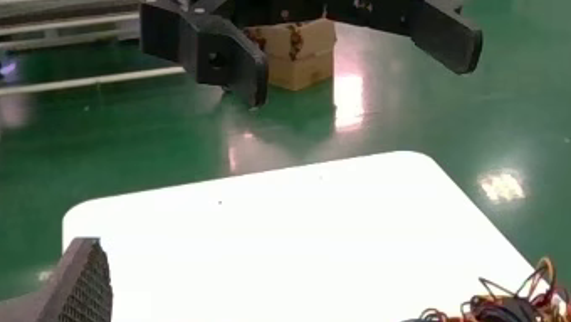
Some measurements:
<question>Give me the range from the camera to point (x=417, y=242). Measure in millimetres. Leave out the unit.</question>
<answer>986</answer>
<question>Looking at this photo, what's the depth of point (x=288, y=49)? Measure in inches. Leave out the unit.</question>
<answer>113.0</answer>
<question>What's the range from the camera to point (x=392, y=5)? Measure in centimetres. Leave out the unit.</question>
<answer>35.7</answer>
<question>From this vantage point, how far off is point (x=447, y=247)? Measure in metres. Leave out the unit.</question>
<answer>0.974</answer>
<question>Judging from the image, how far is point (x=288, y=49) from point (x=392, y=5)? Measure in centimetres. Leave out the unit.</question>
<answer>253.9</answer>
